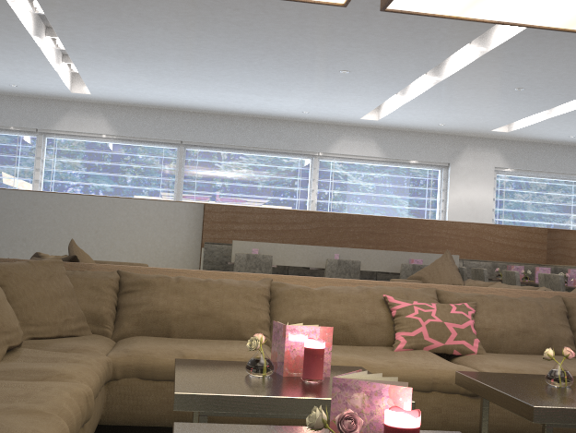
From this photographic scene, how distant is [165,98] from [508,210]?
16.0ft

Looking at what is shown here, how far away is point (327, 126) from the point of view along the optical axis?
34.8ft

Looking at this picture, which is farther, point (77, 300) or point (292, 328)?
point (77, 300)

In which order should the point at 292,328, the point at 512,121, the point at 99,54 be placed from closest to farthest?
1. the point at 292,328
2. the point at 99,54
3. the point at 512,121

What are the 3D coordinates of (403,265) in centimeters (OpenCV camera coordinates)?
(57, 24, 405)

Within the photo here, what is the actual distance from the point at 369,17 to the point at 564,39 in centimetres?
149

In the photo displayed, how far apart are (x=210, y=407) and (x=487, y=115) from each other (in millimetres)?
7707

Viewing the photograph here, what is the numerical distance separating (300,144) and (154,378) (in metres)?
7.71

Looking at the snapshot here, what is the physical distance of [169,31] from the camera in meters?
6.55

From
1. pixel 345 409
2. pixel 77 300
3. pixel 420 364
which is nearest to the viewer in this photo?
pixel 345 409

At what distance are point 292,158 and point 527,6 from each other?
7.35 metres

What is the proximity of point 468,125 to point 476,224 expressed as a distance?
241 inches

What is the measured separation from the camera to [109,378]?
2.98m

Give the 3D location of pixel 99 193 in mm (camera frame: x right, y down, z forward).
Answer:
(-2389, -294, 10365)

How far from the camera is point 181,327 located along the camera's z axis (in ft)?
11.6

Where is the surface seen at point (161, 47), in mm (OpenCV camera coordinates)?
(-1100, -1471, 7094)

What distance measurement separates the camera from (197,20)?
617 centimetres

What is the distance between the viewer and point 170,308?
354 centimetres

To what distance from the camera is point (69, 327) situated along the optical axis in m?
3.31

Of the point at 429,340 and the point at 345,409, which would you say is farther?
the point at 429,340

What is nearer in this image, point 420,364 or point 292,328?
point 292,328

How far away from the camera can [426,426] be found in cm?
317

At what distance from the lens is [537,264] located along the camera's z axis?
4145mm
